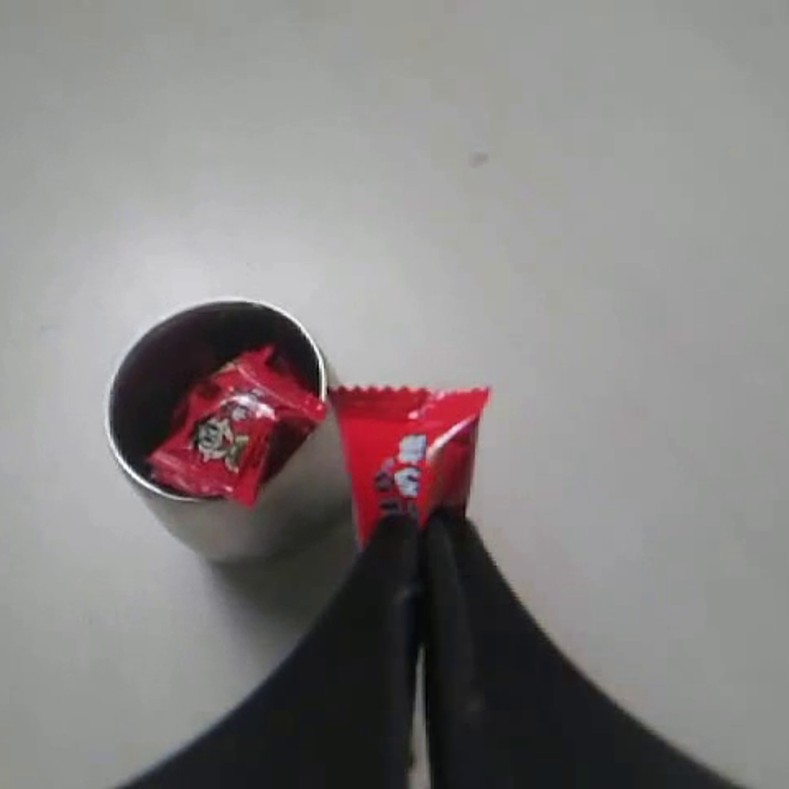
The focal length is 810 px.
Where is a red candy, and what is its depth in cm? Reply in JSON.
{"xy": [410, 439], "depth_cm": 11.9}
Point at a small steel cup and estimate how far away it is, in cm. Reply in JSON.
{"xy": [191, 344], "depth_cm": 26.4}
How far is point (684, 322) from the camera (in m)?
0.330
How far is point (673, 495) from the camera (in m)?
0.296
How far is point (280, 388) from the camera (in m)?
0.235
